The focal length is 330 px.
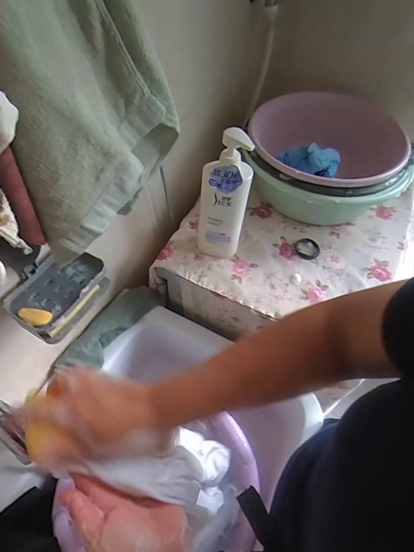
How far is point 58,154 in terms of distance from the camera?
0.34 meters

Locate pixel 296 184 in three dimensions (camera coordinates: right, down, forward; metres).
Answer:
(0.181, -0.184, 0.675)

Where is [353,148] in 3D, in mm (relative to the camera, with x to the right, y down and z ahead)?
(445, -386, 1016)

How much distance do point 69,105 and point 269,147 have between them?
0.90m

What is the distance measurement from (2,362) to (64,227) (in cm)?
29.1

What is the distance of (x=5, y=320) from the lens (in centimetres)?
50.4

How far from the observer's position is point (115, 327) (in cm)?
70.9

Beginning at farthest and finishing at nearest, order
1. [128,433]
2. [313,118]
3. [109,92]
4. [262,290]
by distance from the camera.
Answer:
[313,118], [262,290], [109,92], [128,433]

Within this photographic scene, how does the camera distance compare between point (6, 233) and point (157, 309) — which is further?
point (157, 309)

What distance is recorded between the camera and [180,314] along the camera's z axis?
2.458 ft

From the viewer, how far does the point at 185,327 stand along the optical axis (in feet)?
2.46

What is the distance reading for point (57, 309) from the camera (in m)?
0.47

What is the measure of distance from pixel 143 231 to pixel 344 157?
71.9cm

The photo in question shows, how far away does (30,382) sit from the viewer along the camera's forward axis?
2.009ft

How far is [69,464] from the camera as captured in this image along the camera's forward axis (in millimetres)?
317

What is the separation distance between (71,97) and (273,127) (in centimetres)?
81.1

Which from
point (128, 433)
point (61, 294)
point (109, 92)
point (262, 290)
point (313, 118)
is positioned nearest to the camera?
point (128, 433)

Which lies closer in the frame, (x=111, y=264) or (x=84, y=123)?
(x=84, y=123)

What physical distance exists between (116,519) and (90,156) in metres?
0.35

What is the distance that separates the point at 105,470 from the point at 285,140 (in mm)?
1017

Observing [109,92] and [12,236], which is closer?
[12,236]

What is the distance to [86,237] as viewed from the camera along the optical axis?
409 millimetres

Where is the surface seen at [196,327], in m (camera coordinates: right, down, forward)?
(-0.024, 0.116, 0.745)
